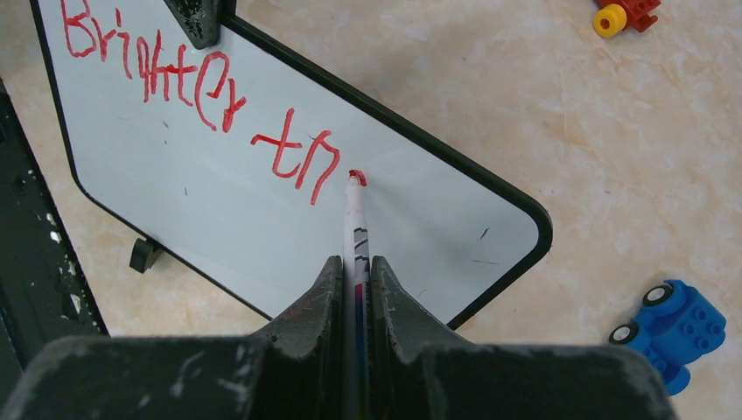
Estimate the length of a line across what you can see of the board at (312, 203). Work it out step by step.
Physical size: about 29.8 cm
Opposite edges: (39, 35), (480, 307)
Size in the image = sqrt((480 - 39)^2 + (307 - 35)^2) = 518 px
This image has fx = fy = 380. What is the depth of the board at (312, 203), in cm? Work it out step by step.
Distance from the camera = focal length * physical size / size in the image = 380 * 29.8 / 518 = 21.9 cm
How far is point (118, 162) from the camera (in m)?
0.263
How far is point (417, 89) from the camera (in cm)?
36.1
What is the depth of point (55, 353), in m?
0.035
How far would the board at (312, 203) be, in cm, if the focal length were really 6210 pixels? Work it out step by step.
Distance from the camera = focal length * physical size / size in the image = 6210 * 29.8 / 518 = 357.3 cm
